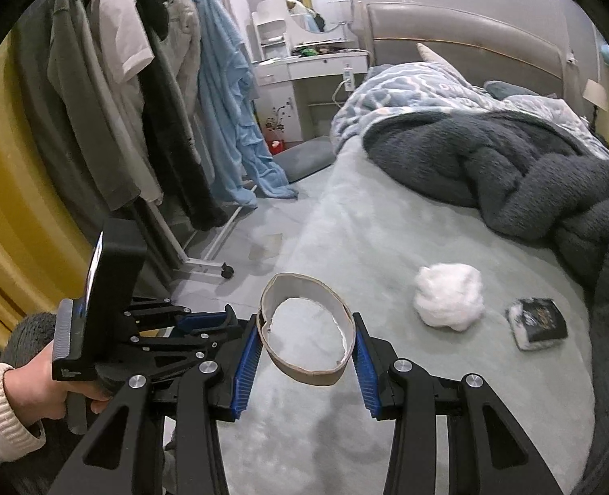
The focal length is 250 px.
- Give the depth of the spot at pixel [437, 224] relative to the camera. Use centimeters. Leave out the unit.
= 30.2
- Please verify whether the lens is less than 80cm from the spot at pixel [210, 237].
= no
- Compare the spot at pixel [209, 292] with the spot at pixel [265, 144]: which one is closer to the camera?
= spot at pixel [209, 292]
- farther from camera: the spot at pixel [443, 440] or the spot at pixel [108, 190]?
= spot at pixel [108, 190]
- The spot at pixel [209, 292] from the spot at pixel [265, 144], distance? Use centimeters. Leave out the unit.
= 85.7
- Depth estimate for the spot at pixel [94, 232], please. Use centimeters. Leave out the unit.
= 53.5
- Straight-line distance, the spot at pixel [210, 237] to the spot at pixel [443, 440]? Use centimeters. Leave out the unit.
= 115.3
